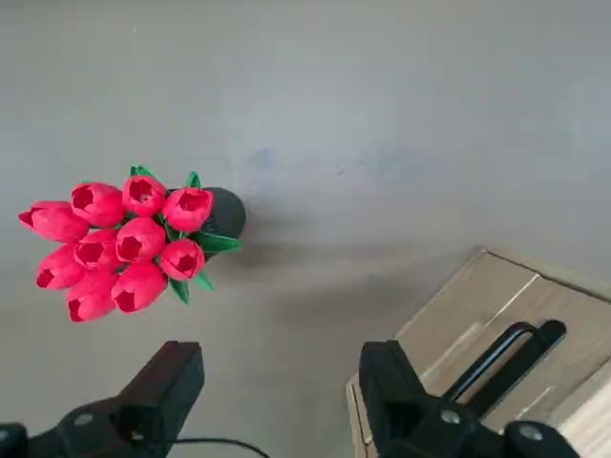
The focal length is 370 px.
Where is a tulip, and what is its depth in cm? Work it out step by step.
Position in the image: (52, 219)
Edges: (53, 201), (53, 239)
Span in the image = 239 - 201 = 38 px
Physical span ~ 2.8 cm
Distance = focal length * physical span / span in the image = 370 * 2.8 / 38 = 27.3 cm
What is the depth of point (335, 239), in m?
0.603
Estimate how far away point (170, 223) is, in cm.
28.0
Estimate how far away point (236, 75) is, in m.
0.571
